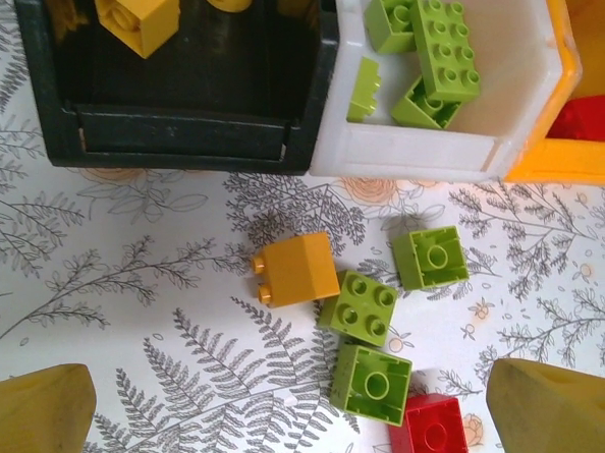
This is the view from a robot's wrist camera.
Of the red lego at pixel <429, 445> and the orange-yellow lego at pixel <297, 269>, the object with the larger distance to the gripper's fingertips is the red lego.
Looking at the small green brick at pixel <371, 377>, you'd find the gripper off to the left in this shot.
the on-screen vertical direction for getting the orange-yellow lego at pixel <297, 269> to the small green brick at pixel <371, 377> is down
